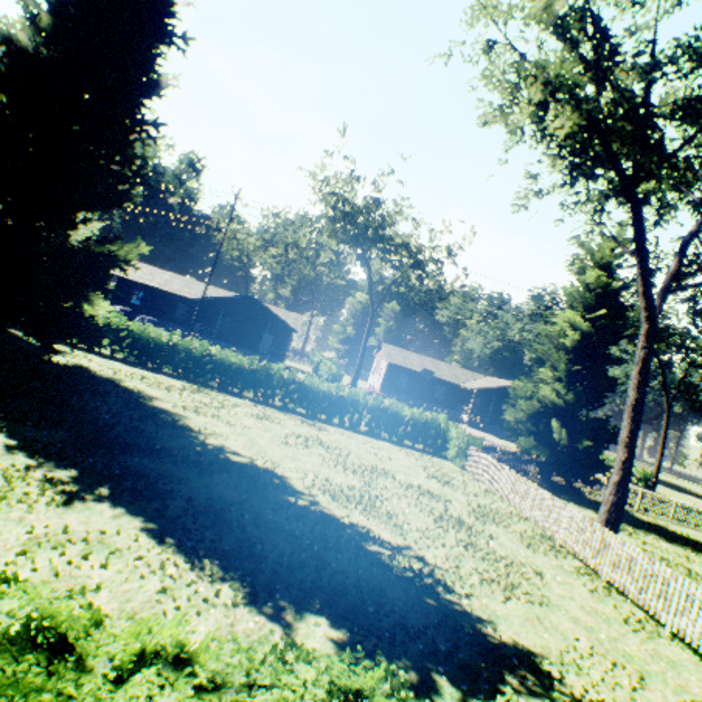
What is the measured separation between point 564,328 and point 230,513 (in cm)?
2516

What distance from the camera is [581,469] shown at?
28367 mm

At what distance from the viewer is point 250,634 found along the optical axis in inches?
279

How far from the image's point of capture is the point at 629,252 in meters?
18.6

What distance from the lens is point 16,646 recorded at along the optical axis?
11.1 ft

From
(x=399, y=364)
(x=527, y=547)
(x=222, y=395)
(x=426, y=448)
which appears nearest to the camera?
(x=527, y=547)

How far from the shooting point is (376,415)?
28808 mm

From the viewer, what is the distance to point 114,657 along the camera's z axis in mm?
3656

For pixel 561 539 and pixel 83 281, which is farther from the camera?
pixel 83 281

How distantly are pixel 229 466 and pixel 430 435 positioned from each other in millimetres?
17097

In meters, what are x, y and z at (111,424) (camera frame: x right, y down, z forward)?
(-6.77, 2.06, 14.46)

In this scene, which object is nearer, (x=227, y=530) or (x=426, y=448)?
(x=227, y=530)

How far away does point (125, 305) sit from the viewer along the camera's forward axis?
55736mm

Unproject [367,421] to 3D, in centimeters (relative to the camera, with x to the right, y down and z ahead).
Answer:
(99, 398, 2869)

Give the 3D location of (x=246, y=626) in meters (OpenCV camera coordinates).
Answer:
(-1.44, 3.81, 7.23)

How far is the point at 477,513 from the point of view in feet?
59.1

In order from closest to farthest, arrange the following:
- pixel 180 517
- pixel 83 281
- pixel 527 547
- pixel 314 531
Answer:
pixel 180 517 < pixel 314 531 < pixel 527 547 < pixel 83 281

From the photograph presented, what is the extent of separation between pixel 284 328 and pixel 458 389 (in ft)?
77.3

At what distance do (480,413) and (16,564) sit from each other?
61266mm

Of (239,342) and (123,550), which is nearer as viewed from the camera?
(123,550)

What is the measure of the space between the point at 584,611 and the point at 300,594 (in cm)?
737

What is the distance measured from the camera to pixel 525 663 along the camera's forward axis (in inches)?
339

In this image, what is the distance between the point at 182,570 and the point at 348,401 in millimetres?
20442
